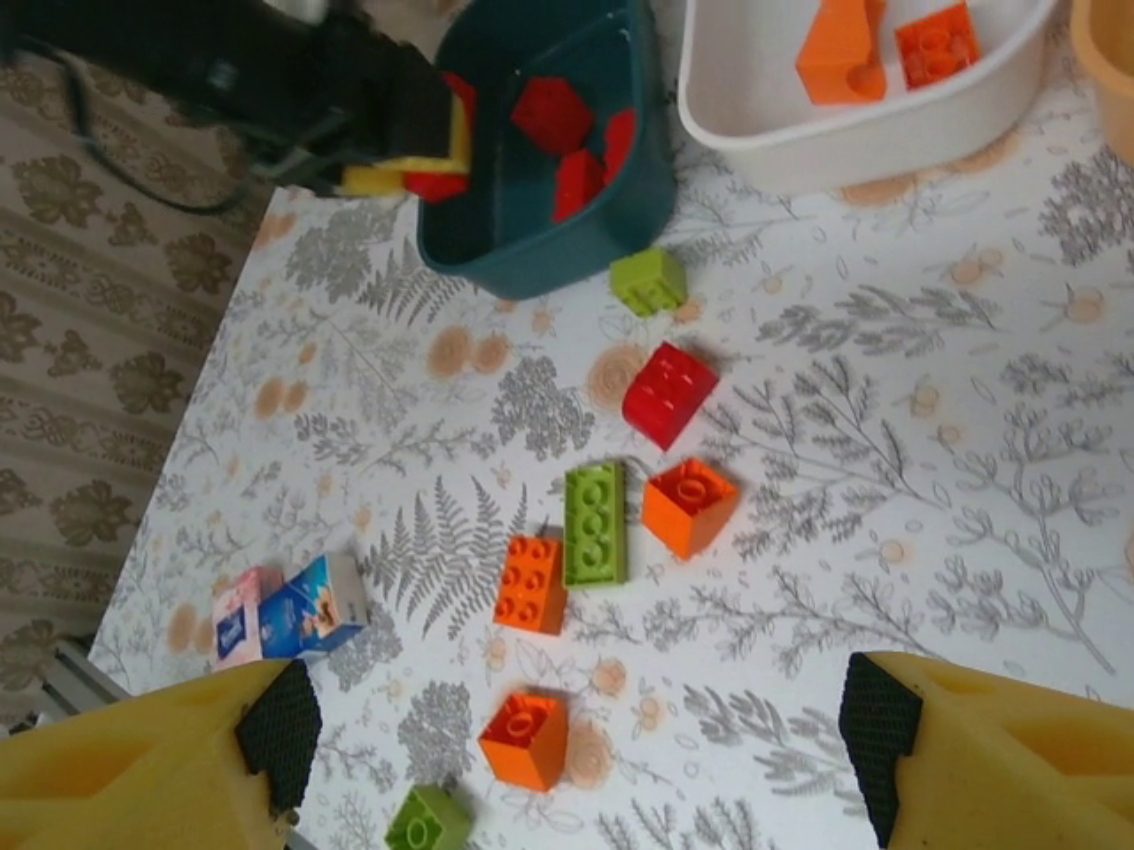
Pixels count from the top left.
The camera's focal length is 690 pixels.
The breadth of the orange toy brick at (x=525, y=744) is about 41 mm.
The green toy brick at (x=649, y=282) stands 33 mm high.
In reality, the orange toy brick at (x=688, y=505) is 43 mm wide.
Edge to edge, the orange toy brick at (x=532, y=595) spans 34 mm.
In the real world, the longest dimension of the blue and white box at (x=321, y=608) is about 81 mm.
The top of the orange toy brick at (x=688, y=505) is 31 mm above the table.
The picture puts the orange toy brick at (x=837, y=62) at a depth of 344 mm.
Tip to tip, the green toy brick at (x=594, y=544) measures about 63 mm.
